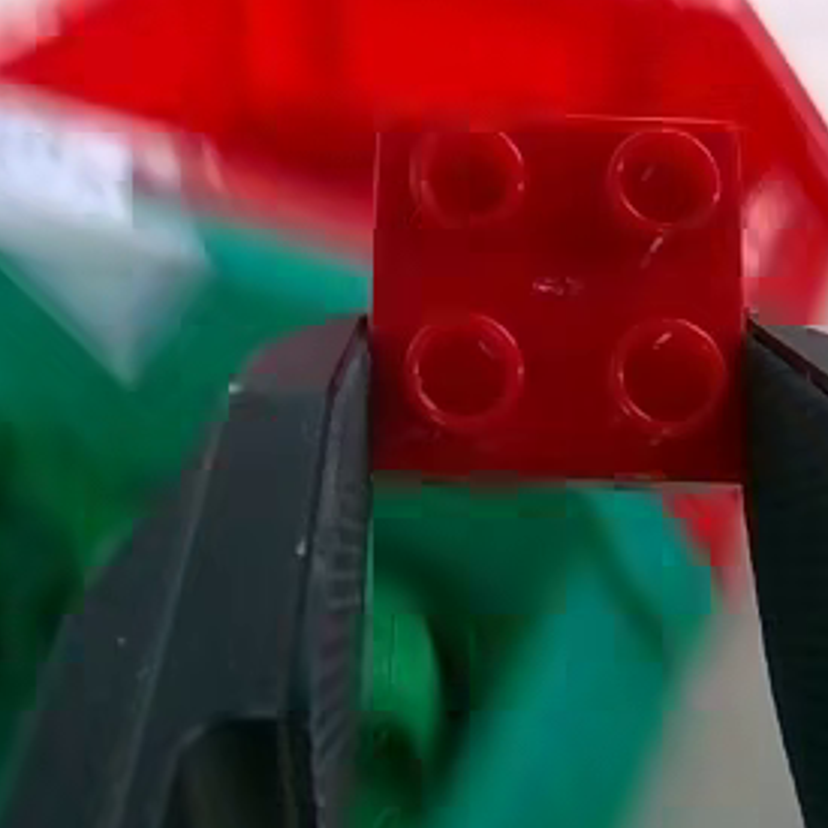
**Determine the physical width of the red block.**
0.029 m

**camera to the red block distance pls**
0.094 m

